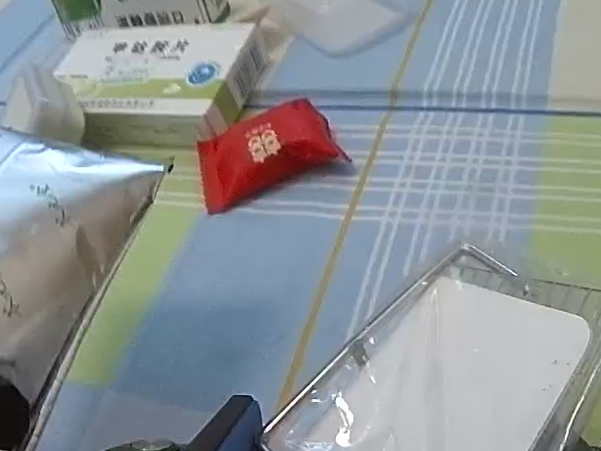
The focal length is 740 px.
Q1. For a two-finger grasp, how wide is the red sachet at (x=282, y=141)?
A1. 32 mm

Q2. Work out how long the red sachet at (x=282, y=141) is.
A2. 64 mm

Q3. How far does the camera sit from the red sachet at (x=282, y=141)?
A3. 319 mm

